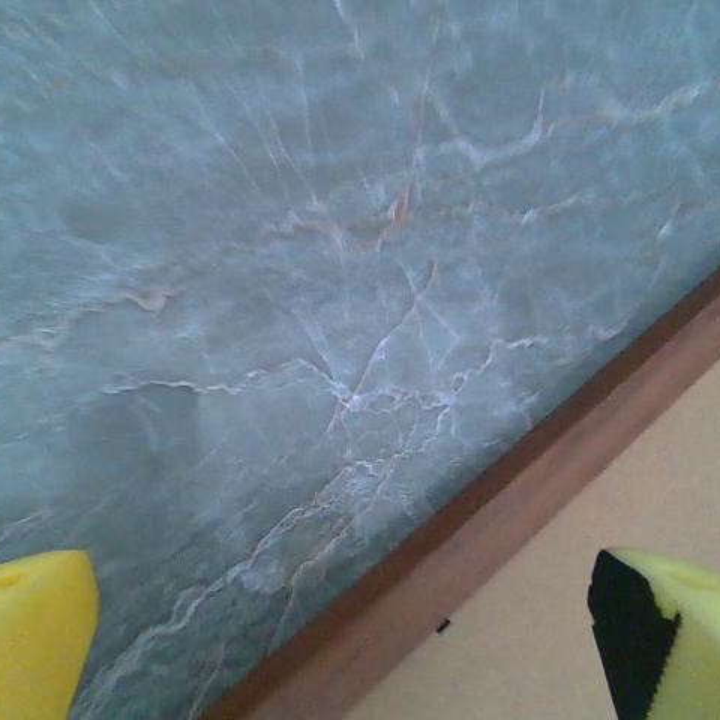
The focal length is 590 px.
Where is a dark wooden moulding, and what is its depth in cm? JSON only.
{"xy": [327, 668], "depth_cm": 12.7}
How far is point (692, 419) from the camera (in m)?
0.185
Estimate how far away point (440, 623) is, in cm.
13.7
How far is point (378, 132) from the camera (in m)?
0.159
